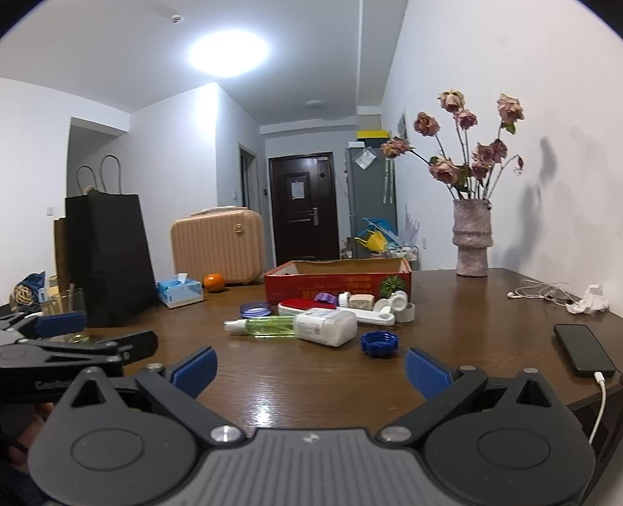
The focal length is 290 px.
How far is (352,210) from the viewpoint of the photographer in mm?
3397

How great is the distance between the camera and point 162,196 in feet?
10.028

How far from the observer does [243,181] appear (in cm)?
399.3

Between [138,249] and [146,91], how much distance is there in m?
3.199

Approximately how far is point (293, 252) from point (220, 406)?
5071 millimetres

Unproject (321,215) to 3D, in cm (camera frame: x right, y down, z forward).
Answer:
(15.8, -114.8, 514.0)

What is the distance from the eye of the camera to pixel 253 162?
4386mm

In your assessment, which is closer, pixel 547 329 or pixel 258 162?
pixel 547 329

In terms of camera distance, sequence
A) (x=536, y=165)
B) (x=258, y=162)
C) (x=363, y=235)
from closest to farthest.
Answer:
1. (x=536, y=165)
2. (x=363, y=235)
3. (x=258, y=162)

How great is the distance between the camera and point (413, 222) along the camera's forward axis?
249.8 cm

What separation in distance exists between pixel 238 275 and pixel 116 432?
87.5 cm

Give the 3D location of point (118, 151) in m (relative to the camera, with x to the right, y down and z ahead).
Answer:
(-2.610, -1.724, 2.991)

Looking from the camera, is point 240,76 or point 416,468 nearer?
point 416,468

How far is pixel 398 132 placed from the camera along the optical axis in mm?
2584

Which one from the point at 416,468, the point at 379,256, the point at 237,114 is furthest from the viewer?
the point at 237,114

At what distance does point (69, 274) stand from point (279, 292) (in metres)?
0.538

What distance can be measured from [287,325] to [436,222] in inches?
65.55

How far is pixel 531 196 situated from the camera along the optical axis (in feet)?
2.276

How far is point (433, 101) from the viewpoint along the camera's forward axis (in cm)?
146.2

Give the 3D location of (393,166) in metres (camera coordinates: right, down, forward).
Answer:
(0.962, -1.334, 3.180)

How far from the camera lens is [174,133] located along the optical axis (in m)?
2.898

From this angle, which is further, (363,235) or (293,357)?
(363,235)

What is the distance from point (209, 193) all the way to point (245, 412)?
3.138m
